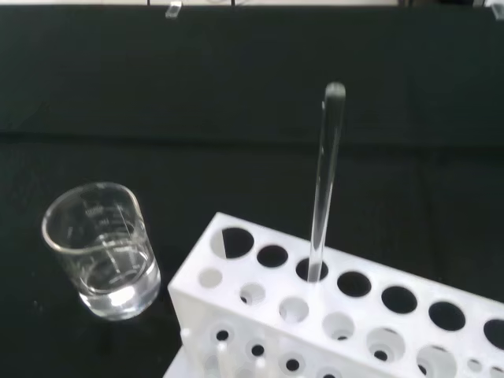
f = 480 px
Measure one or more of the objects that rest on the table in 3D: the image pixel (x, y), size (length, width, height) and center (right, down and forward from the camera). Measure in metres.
1. clear glass beaker: [97, 232], [0.065, 0.065, 0.096], [-0.114, 0.053, 0.384] m

